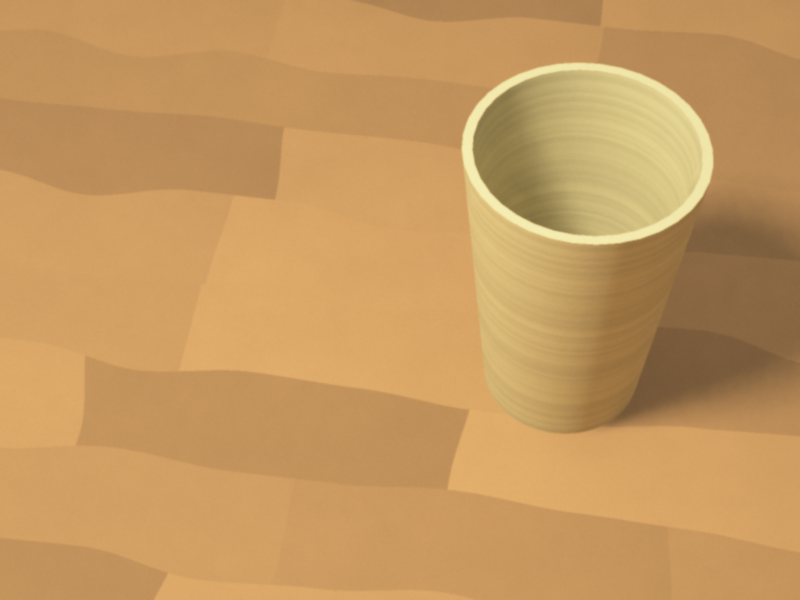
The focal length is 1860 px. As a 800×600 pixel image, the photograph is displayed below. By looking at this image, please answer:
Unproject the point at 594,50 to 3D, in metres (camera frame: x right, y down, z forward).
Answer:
(0.076, -0.098, 0.733)

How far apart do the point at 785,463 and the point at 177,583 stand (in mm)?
200

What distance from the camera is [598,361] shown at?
0.579m

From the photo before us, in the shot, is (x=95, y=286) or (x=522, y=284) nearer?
(x=522, y=284)

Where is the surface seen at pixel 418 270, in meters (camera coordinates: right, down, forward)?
(0.007, -0.010, 0.660)

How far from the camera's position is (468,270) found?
2.167 ft

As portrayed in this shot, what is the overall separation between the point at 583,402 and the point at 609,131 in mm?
87

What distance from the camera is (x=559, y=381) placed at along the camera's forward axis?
58.8 cm

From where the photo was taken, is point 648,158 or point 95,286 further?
point 95,286

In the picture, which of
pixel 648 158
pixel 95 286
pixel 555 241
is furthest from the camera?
pixel 95 286

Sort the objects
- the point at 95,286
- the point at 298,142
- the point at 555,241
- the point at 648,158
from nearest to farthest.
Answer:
1. the point at 555,241
2. the point at 648,158
3. the point at 95,286
4. the point at 298,142

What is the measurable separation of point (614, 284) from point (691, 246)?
13.2 centimetres

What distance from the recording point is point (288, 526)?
59.2 cm

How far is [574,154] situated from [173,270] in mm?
155

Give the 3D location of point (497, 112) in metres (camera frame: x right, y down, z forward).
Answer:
(0.030, -0.057, 0.567)

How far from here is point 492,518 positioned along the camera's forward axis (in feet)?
1.951

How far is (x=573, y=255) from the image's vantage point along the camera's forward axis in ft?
1.740

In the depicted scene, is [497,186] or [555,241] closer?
[555,241]

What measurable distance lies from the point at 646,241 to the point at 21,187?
0.261 metres

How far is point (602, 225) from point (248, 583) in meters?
0.163

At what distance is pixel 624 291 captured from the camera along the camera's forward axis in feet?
1.799

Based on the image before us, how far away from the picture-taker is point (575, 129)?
58.6cm

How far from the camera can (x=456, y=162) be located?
0.694m
